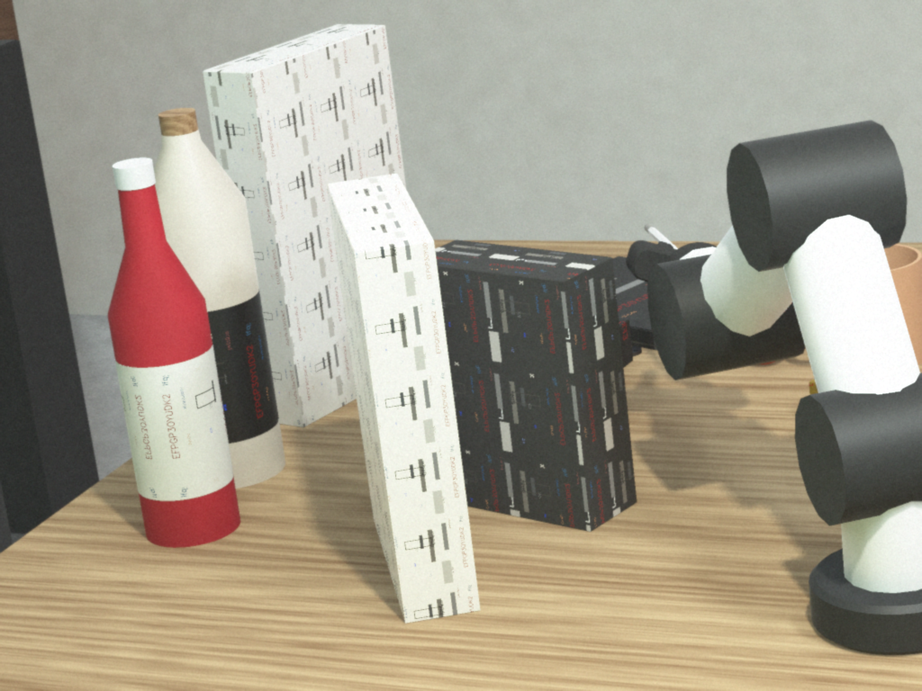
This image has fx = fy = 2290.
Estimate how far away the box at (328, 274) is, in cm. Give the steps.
Real span ≈ 32.7 cm
Opposite edges: (292, 40), (348, 402)
Span in the image = √((348 − 292)² + (402 − 40)²) = 366 px
Depth = focal length × real span / span in the image = 2290 × 32.7 / 366 = 204.6 cm
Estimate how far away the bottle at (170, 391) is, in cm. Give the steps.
Real span ≈ 30.6 cm
Opposite edges: (131, 159), (196, 545)
Span in the image = √((196 − 131)² + (545 − 159)²) = 391 px
Depth = focal length × real span / span in the image = 2290 × 30.6 / 391 = 179.2 cm
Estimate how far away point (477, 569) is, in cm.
168.2
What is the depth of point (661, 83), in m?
4.49
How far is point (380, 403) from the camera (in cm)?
155.7
